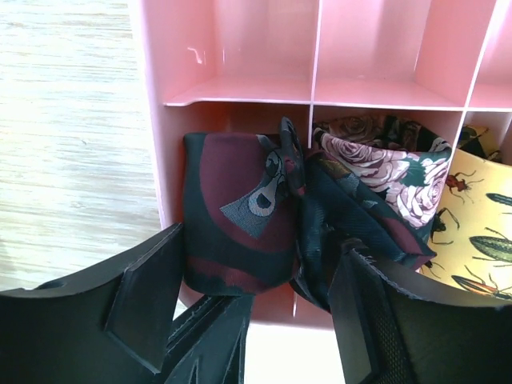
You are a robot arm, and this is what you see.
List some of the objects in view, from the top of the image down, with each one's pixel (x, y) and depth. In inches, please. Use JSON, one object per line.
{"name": "pink plastic organizer box", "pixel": [212, 66], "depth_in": 7.0}
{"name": "rose print fabric", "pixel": [399, 159], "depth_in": 4.5}
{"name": "dark folded fabric", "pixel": [242, 192], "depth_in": 4.9}

